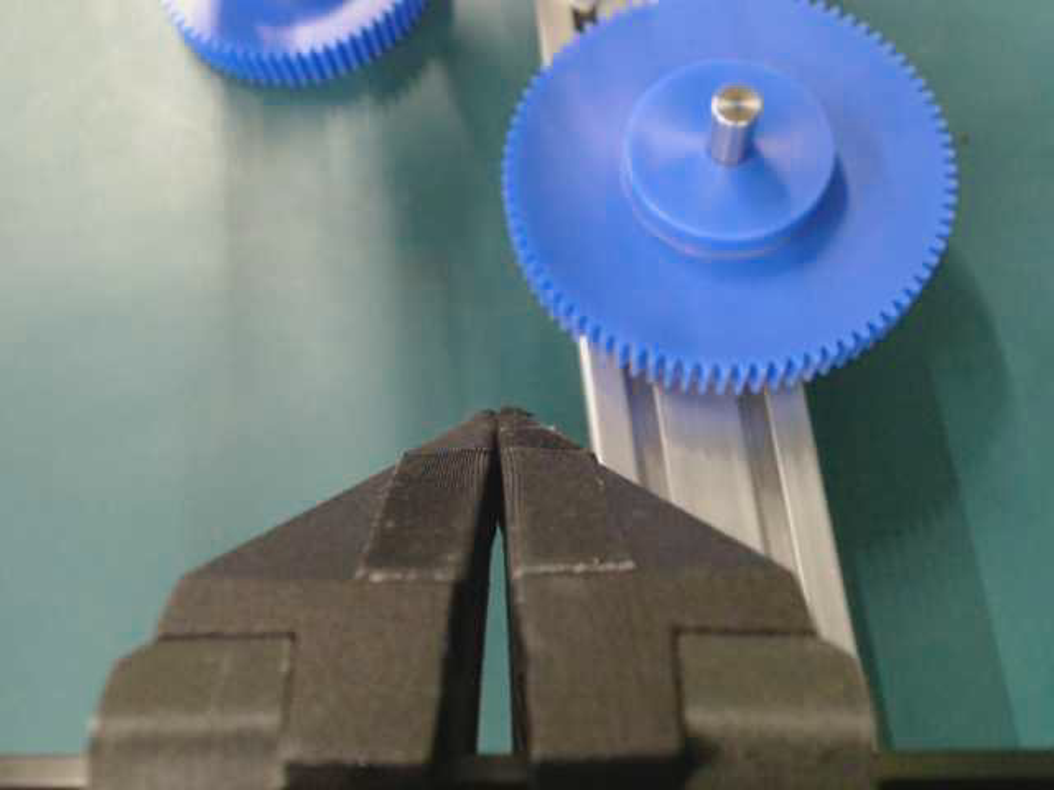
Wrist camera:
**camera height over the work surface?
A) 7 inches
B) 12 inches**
B

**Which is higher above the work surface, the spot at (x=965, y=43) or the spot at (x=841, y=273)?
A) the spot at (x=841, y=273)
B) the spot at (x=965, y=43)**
A

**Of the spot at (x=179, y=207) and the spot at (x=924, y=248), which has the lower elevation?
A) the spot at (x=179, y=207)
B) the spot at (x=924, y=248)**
A

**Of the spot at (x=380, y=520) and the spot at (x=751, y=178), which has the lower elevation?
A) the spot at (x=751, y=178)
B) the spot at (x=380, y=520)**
A

